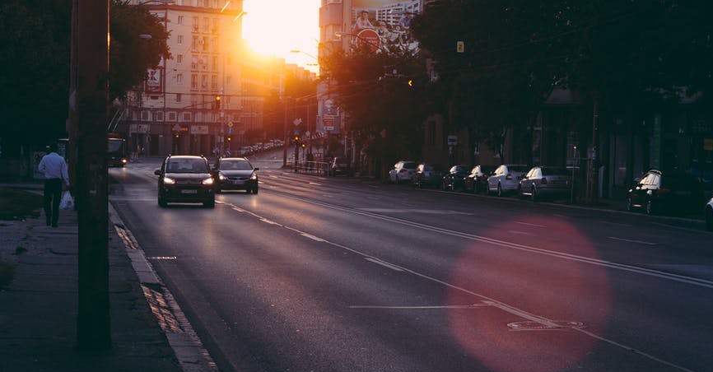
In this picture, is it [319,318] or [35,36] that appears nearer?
[319,318]

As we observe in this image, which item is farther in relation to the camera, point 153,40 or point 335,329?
point 153,40

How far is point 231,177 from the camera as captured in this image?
1822 inches

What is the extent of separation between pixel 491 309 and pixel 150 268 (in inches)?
234

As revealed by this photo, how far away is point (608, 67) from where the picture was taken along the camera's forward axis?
141 feet

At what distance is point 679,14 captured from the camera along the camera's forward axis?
39.5 metres

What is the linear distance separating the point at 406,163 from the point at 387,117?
5340mm

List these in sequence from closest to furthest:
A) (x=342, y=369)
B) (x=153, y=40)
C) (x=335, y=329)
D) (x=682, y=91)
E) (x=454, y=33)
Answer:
1. (x=342, y=369)
2. (x=335, y=329)
3. (x=682, y=91)
4. (x=454, y=33)
5. (x=153, y=40)

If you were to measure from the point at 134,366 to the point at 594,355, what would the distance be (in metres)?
3.77

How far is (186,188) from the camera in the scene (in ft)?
116

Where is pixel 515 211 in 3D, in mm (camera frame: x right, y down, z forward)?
(5211, 822, 39082)

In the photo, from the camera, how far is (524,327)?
38.0ft

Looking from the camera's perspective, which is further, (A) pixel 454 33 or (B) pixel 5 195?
(A) pixel 454 33

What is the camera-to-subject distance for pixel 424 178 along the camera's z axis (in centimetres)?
6692

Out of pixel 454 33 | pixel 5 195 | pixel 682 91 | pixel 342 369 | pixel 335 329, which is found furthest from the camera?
pixel 454 33

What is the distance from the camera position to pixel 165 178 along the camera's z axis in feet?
117

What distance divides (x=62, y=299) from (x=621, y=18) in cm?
3387

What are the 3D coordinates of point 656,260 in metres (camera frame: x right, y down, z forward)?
(4.90, 1.22, 19.45)

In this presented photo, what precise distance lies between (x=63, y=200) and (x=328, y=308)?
1936cm

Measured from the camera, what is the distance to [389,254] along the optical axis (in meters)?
20.0

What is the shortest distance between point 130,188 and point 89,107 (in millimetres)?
44880

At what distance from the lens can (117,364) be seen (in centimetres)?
890

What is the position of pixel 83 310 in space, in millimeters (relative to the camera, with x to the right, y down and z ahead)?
(-2115, 966, 9368)
